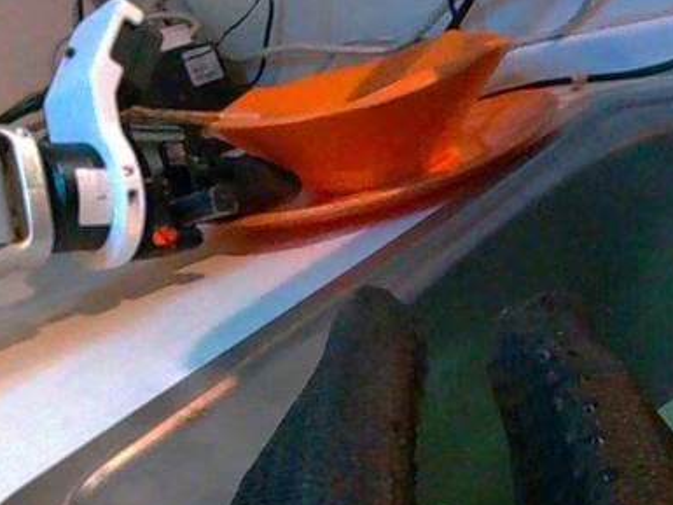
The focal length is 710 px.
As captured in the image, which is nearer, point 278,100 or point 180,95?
point 278,100

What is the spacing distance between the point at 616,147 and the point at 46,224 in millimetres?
252

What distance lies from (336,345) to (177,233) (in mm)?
257

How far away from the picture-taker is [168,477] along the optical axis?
16.5cm

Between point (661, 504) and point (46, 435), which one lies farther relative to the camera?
point (46, 435)

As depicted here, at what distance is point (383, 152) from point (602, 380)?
0.284 metres

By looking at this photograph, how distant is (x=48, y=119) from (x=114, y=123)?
0.130 feet

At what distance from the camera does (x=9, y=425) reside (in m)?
0.239

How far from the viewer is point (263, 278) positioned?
301 mm

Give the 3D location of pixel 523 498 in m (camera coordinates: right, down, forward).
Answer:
(0.020, 0.027, 0.073)

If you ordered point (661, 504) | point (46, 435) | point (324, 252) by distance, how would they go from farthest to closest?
point (324, 252)
point (46, 435)
point (661, 504)

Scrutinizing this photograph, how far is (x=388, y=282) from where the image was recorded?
23.5 centimetres

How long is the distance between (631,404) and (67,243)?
0.281 metres

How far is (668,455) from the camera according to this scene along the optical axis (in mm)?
63

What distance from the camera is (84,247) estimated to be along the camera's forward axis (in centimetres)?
31.4

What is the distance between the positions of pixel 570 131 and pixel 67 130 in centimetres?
23.6

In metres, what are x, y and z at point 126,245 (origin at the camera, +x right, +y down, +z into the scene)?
(-0.091, -0.003, 0.316)

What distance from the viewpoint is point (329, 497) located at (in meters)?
0.063

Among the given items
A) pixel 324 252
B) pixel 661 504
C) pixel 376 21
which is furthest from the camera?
pixel 376 21

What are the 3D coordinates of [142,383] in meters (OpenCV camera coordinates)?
(-0.064, 0.044, 0.241)

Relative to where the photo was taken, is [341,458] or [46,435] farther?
[46,435]

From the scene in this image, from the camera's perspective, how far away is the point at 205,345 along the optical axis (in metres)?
0.253

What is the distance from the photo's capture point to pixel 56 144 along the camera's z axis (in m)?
0.311
